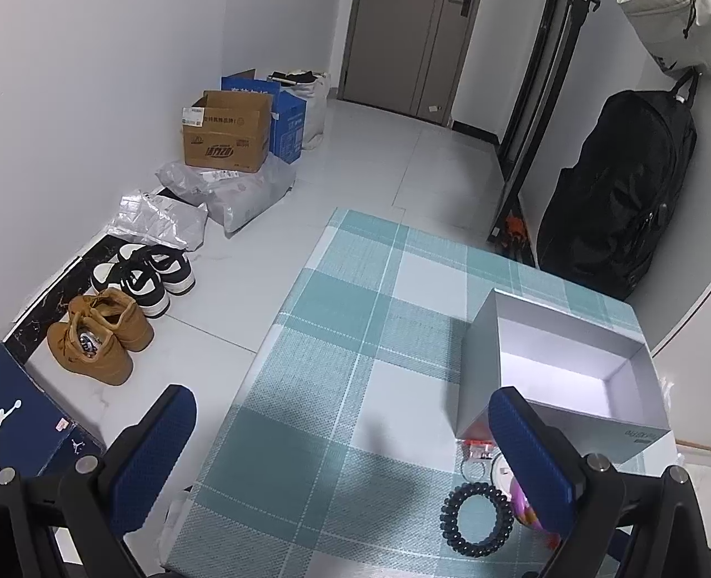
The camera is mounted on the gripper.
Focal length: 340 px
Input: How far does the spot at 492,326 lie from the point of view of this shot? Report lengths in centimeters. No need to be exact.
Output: 22 centimeters
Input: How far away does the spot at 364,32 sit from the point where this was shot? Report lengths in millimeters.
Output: 1919 millimeters
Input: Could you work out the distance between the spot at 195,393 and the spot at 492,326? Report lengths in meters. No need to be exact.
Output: 0.61 meters
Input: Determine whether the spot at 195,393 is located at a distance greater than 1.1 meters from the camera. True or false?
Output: false
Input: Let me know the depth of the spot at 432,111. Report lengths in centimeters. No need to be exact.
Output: 221 centimeters
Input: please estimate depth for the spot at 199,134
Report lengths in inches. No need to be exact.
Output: 36 inches
